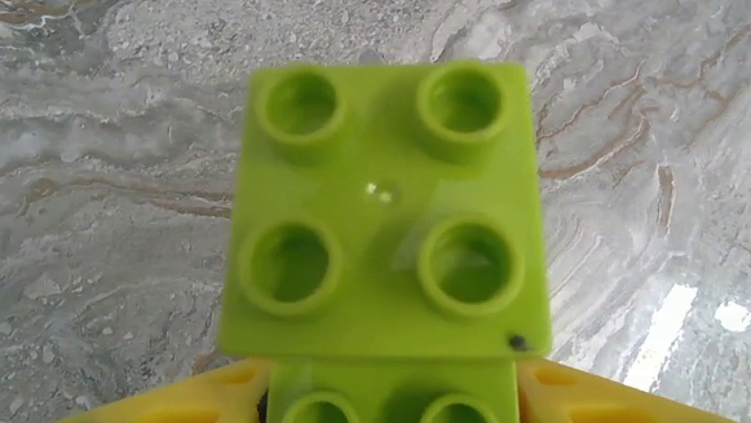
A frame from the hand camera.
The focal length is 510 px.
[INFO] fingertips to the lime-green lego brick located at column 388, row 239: 4.3 cm
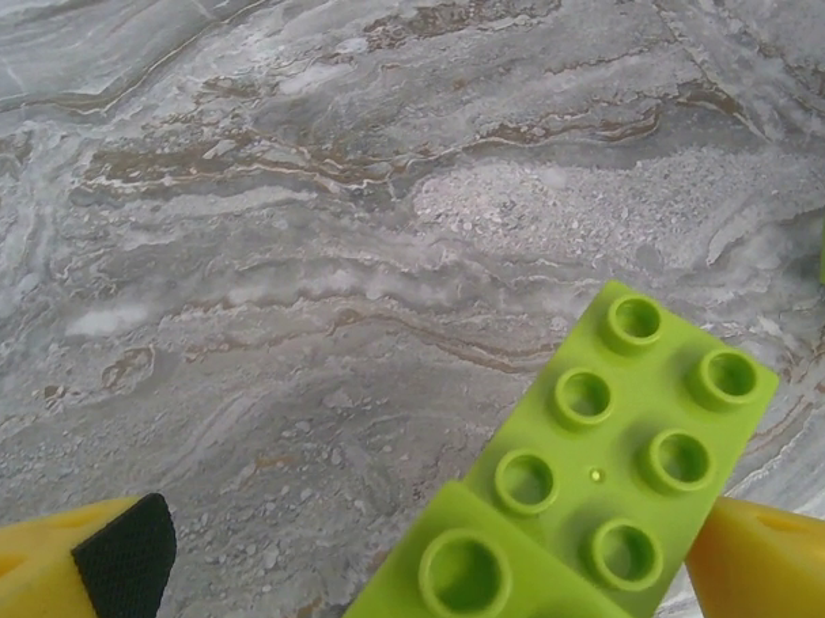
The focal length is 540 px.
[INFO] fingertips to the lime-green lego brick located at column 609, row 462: 3.4 cm
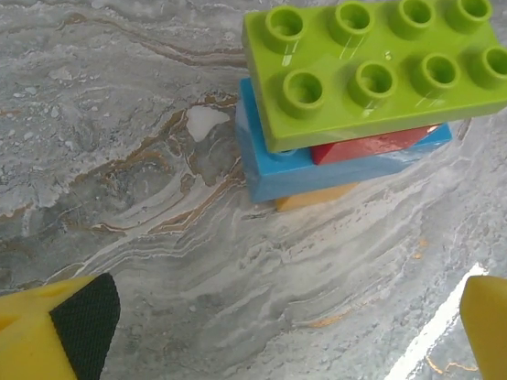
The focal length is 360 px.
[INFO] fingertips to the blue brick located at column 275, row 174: 3.3 cm
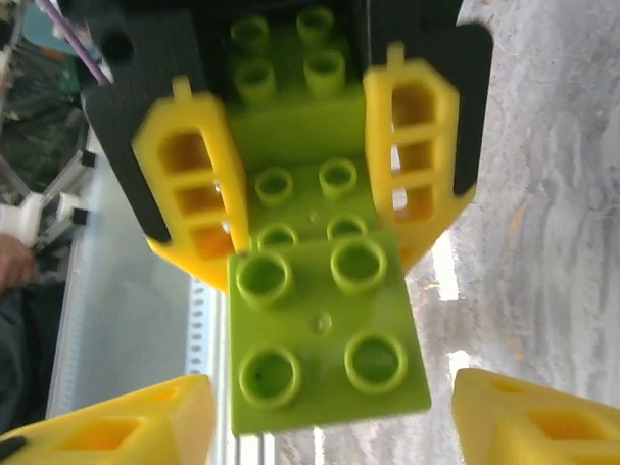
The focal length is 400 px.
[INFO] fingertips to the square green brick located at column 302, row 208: 4.4 cm
